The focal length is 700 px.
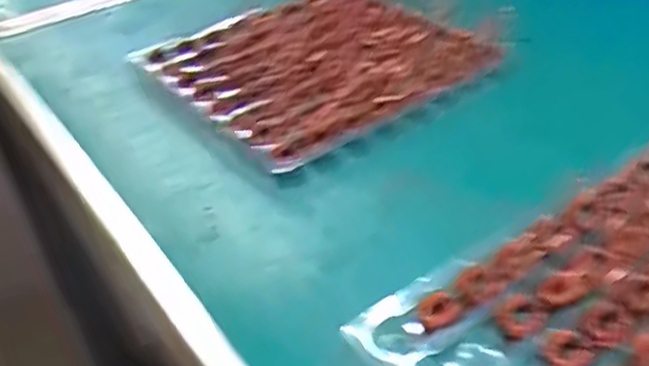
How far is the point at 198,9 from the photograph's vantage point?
0.852 meters

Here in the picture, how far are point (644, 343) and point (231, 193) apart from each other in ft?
1.019

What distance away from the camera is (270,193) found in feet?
1.786

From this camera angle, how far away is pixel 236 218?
20.58 inches

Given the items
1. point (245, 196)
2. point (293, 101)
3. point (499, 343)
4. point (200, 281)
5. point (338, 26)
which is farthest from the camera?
point (338, 26)

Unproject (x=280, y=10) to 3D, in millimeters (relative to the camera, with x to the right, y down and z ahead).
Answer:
(-49, -194, 786)

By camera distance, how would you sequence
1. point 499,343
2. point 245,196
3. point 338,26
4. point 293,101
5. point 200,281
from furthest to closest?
point 338,26
point 293,101
point 245,196
point 200,281
point 499,343

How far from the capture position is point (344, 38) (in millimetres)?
712

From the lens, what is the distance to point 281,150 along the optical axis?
1.893ft

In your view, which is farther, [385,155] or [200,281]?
[385,155]

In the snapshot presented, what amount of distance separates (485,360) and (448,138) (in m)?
0.234

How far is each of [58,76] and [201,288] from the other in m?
0.365

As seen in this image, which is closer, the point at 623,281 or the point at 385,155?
the point at 623,281

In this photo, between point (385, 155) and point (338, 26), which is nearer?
point (385, 155)

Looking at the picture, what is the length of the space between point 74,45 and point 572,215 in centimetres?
60.5

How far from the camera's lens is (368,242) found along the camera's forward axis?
0.492 m

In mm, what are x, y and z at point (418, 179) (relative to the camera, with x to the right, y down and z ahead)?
(73, -3, 544)

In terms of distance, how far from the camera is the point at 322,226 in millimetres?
517

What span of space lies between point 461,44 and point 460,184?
6.80 inches

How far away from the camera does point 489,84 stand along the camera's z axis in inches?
25.07

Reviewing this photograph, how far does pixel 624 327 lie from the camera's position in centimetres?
39.0

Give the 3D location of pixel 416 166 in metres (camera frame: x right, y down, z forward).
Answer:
(0.073, -0.013, 0.554)

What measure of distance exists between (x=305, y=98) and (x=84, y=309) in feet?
3.373
